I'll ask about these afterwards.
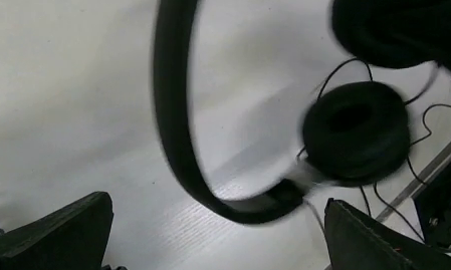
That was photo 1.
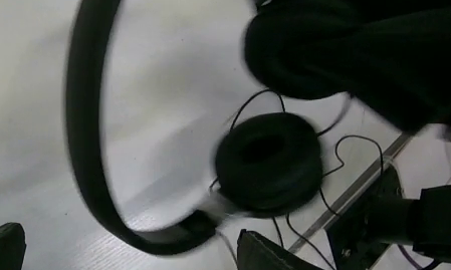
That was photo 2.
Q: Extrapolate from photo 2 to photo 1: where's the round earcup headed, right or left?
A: right
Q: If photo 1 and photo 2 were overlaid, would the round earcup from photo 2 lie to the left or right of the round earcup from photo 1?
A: left
